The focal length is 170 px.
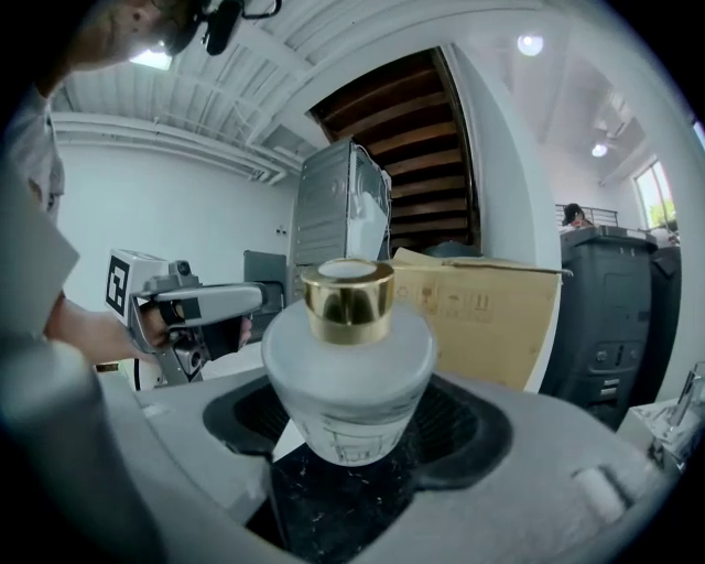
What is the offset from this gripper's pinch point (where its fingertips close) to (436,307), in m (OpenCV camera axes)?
(0.196, 0.013, 0.252)

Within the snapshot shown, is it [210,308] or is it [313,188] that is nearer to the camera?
[210,308]

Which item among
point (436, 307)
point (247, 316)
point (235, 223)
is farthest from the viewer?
point (235, 223)

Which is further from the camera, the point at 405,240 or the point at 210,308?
the point at 405,240

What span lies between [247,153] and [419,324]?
2.640m

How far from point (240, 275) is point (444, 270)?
248.9 centimetres

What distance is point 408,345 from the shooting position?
0.071m

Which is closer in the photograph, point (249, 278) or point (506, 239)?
point (506, 239)

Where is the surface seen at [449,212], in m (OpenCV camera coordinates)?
(1.176, -0.834, 1.813)

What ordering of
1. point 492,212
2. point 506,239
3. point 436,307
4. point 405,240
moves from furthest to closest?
point 405,240
point 492,212
point 506,239
point 436,307

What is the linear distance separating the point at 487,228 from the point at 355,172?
145.0cm

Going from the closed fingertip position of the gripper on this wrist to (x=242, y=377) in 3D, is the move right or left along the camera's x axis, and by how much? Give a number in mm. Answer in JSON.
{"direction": "left", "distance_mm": 51}

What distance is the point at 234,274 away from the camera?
198.3 centimetres

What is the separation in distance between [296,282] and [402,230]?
180.9 centimetres

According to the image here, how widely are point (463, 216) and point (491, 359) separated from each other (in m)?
2.162

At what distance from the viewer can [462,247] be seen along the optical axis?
1.141 metres

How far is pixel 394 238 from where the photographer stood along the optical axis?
8.662 feet

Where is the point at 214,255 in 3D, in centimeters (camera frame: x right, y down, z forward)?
(-180.5, -31.4, 175.3)

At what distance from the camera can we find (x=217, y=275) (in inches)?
70.78

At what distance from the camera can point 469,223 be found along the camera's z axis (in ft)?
5.841

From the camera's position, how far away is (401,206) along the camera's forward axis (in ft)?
6.987

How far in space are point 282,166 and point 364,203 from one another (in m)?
1.884

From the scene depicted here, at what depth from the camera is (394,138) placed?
1.378 metres

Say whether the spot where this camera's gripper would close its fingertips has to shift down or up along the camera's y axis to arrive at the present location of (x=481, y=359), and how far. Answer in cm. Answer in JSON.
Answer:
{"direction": "down", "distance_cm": 12.9}

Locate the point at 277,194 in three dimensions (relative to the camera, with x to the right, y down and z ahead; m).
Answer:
(-1.277, -1.397, 2.414)

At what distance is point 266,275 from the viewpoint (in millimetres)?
2273

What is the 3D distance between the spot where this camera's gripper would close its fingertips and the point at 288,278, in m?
2.745
